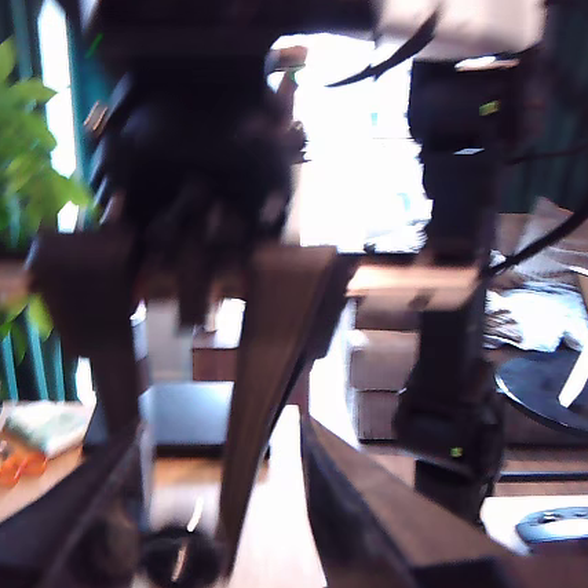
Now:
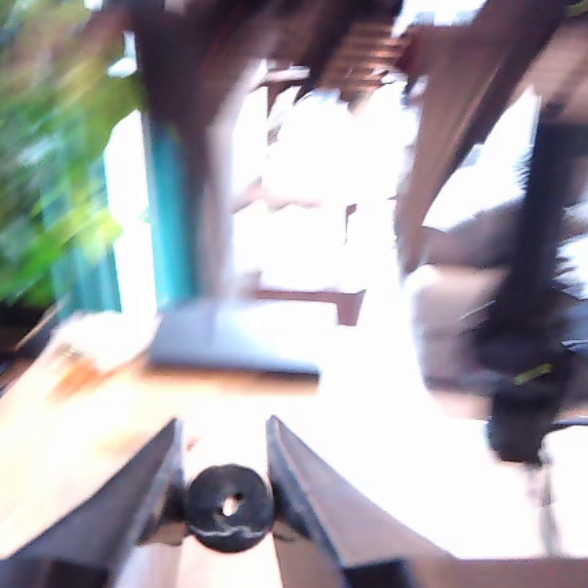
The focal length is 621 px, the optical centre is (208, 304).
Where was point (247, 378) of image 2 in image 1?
[192, 456]
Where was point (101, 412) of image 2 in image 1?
hidden
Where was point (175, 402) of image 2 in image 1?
hidden
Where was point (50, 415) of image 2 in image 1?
out of view
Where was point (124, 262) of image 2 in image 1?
hidden
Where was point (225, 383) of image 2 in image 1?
[170, 463]
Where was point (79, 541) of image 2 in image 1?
on the gripper
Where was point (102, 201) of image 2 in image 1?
hidden
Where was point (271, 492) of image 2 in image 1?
on the gripper
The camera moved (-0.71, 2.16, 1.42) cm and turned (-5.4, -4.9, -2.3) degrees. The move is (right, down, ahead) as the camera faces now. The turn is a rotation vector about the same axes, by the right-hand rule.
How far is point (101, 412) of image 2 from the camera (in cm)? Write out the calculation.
Match in image 1: hidden, so can't triangulate
Depth ≈ 65.5 cm
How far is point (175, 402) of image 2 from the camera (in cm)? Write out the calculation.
Match in image 1: hidden, so can't triangulate
Depth ≈ 65.8 cm
